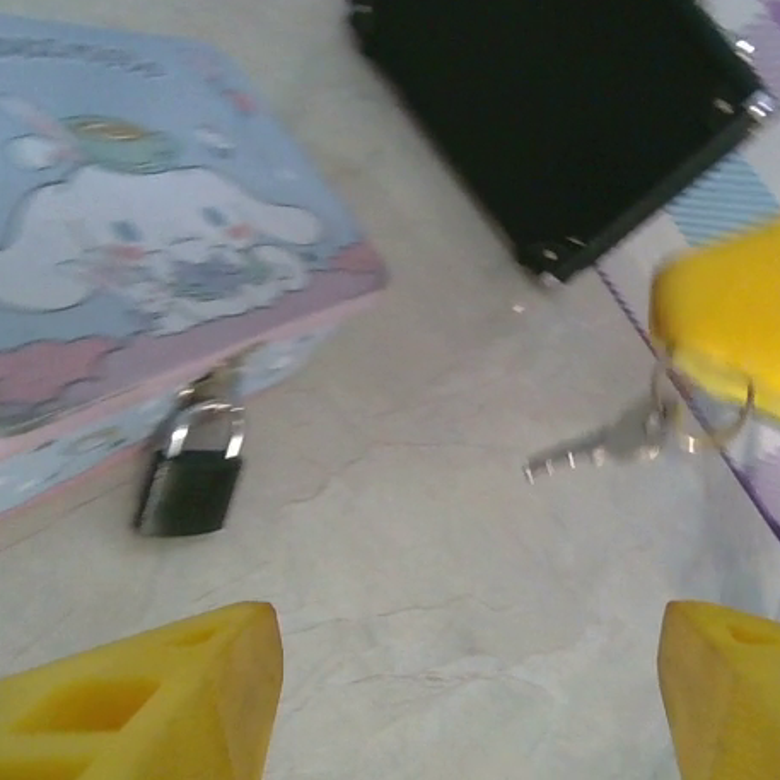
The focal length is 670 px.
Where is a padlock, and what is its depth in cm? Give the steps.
Position in the image: (192, 478)
Endpoints: (156, 444), (240, 467)
Apparent size = √((240 - 156)² + (467 - 444)²) = 87 px
Physical size ≈ 2.9 cm
Distance = focal length · physical size / apparent size = 670 · 2.9 / 87 = 22.3 cm
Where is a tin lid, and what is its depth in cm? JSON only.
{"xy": [130, 222], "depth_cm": 19.9}
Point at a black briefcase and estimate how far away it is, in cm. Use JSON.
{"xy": [579, 98], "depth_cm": 48.3}
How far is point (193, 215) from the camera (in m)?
0.219
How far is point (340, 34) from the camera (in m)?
0.562
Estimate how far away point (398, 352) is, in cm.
38.1
